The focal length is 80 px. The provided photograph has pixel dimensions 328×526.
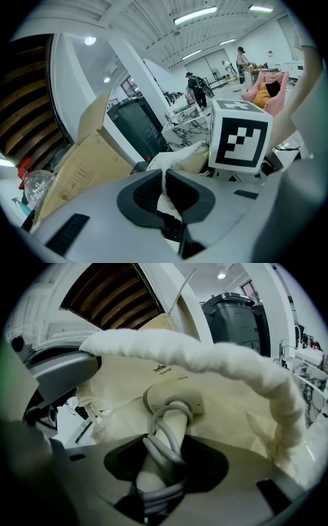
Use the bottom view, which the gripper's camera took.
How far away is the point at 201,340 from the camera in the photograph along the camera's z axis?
45.4 centimetres

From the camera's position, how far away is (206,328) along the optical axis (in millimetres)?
402

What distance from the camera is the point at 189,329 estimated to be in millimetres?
517

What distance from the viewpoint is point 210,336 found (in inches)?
16.78
